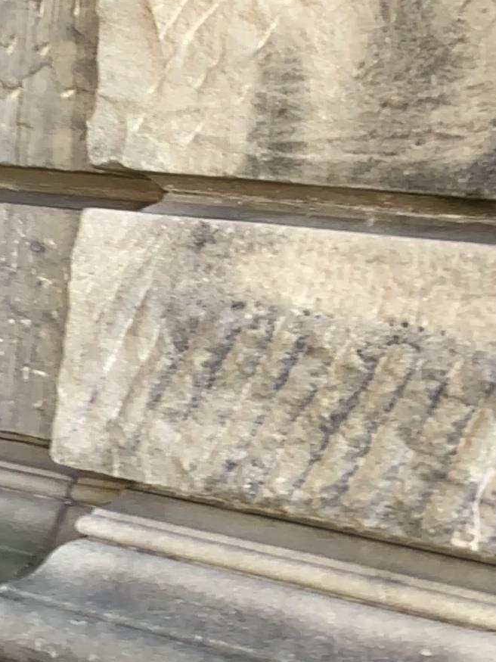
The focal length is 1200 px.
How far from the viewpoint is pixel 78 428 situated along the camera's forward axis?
200 centimetres

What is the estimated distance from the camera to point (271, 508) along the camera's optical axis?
1.93 metres

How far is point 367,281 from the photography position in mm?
1821

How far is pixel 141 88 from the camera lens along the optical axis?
6.51 ft

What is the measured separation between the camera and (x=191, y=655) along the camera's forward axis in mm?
1867

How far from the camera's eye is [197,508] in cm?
206

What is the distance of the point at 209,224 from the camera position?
198cm

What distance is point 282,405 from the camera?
187cm

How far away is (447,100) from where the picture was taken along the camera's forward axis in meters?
1.76

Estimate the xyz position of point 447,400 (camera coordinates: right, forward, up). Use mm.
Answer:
(292, 1764, -101)

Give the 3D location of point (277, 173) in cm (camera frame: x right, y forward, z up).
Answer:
(5, 189, 25)
